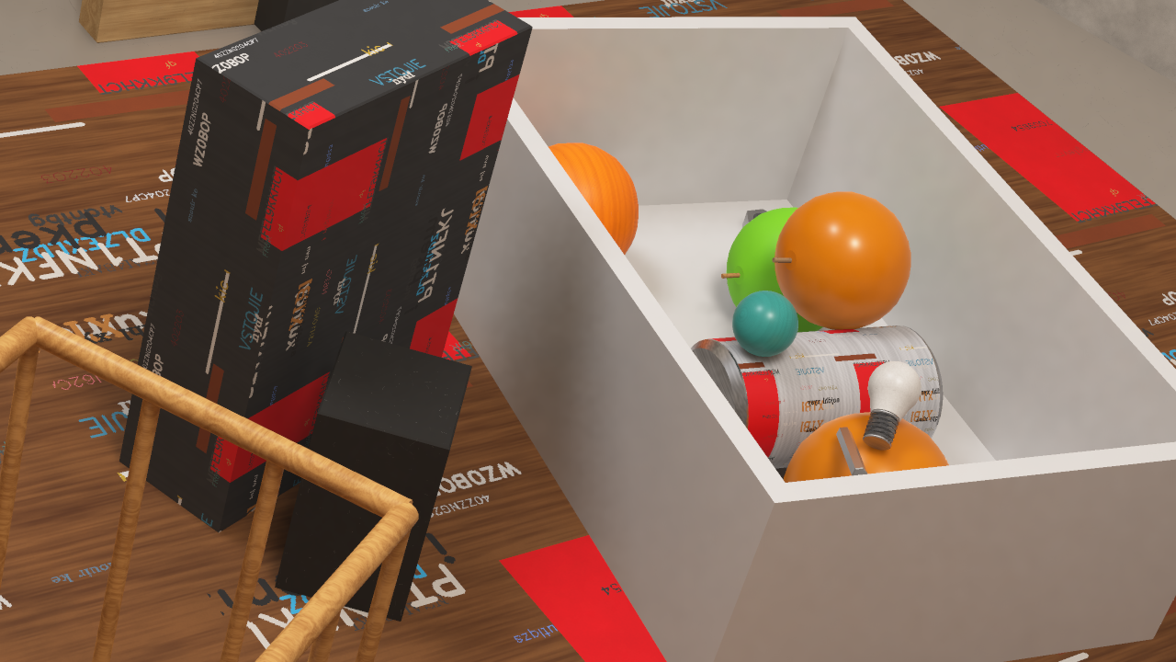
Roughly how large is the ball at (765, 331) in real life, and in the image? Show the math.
Physical size ≈ 3.1 cm
Edges: (765, 291), (765, 356)
Apparent size = 356 - 291 = 65 px
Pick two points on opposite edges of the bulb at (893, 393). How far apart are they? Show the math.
Physical size ≈ 4.0 cm
Edges: (888, 447), (897, 361)
Apparent size = √((897 - 888)² + (447 - 361)²) = 86 px
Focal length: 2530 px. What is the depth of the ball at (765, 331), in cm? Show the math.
Distance from the camera = focal length × physical size / apparent size = 2530 × 3.1 / 65 = 120.7 cm
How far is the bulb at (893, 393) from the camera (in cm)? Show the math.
Distance from the camera = focal length × physical size / apparent size = 2530 × 4.0 / 86 = 117.7 cm
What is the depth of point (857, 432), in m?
1.164
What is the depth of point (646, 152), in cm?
140.6
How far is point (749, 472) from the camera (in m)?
1.059
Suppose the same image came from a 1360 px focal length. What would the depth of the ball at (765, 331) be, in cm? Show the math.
Distance from the camera = focal length × physical size / apparent size = 1360 × 3.1 / 65 = 64.9 cm
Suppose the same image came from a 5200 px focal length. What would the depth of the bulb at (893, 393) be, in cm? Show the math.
Distance from the camera = focal length × physical size / apparent size = 5200 × 4.0 / 86 = 241.9 cm
